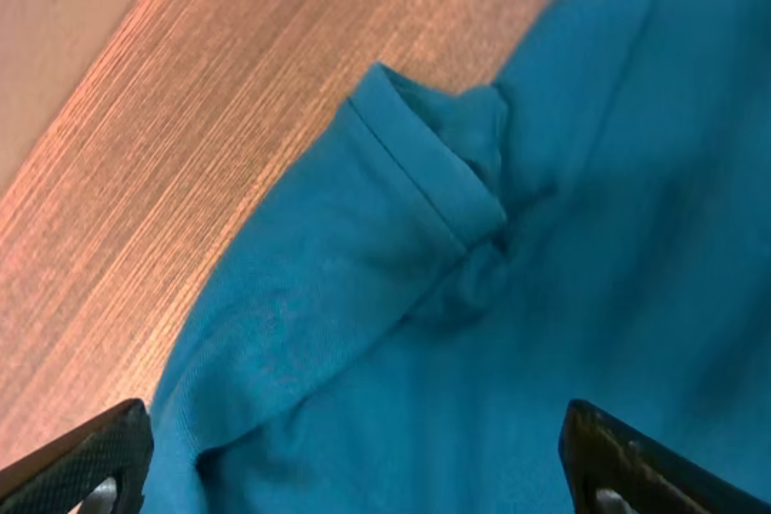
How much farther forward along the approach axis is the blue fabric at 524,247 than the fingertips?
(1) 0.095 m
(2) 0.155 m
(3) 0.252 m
1
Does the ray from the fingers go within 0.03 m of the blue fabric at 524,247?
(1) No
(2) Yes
1
